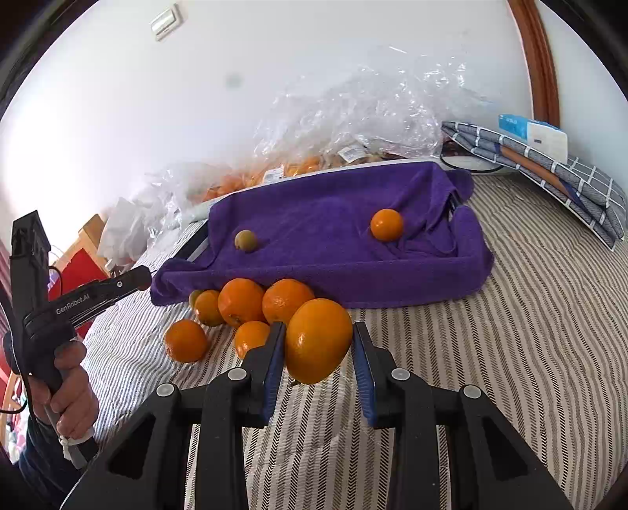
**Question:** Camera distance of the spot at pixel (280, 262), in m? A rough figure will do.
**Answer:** about 0.25 m

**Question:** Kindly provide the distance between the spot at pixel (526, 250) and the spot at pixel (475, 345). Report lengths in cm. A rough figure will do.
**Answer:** about 12 cm

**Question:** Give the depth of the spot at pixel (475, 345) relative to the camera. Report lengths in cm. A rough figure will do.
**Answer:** about 13 cm

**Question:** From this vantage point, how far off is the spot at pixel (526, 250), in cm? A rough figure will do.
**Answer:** about 17 cm

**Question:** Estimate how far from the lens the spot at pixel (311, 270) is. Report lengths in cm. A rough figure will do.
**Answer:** about 17 cm

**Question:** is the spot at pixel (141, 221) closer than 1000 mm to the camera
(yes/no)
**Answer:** yes

